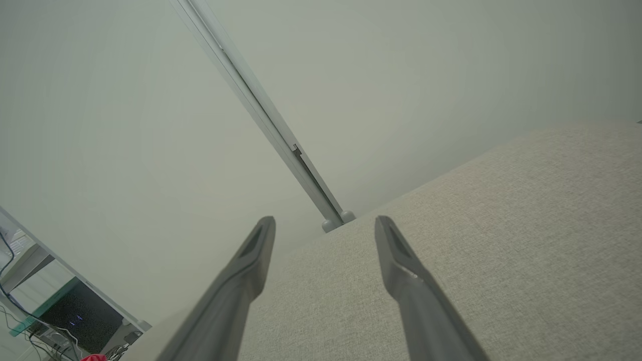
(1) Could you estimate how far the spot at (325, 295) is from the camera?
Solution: approximately 12.6 in
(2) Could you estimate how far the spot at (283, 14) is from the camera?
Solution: approximately 22.9 in
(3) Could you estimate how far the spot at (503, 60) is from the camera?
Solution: approximately 23.4 in
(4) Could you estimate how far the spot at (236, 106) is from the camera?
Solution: approximately 26.8 in
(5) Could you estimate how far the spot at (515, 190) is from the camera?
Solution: approximately 11.5 in
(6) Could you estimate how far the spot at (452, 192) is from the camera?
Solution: approximately 14.2 in
